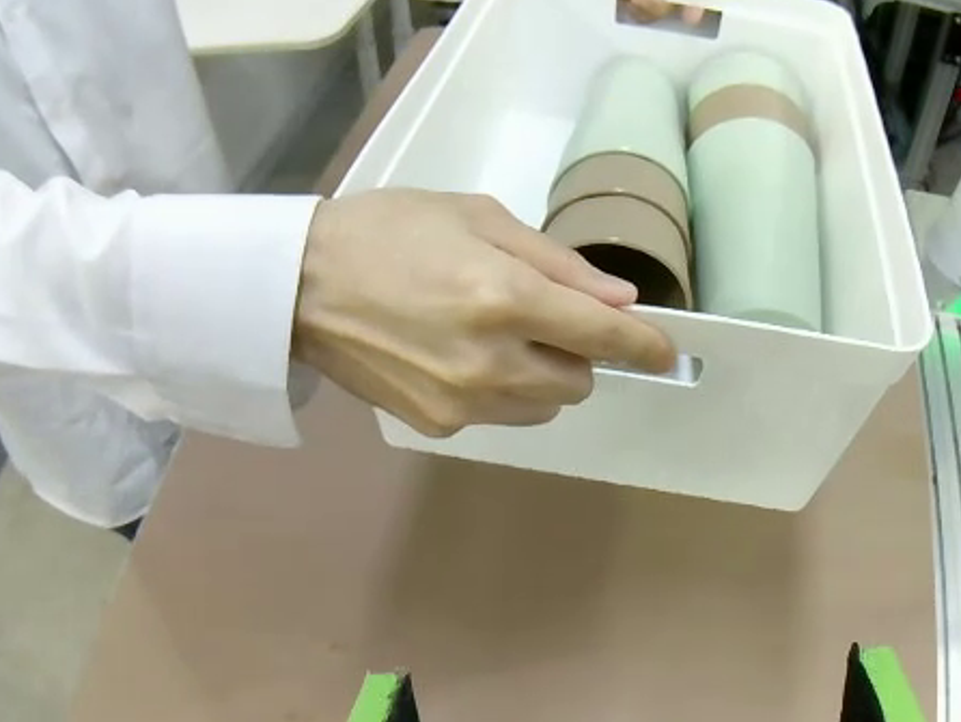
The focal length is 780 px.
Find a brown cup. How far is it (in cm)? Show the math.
Location: (604, 173)
Endpoints: (556, 182), (685, 205)
Size in the image = √((685 - 556)² + (205 - 182)²) = 131 px
Physical size ≈ 7.3 cm
Distance = focal length · physical size / size in the image = 780 · 7.3 / 131 = 43.5 cm
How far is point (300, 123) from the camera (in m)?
2.327
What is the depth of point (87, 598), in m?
1.440
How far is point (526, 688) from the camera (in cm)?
48.8
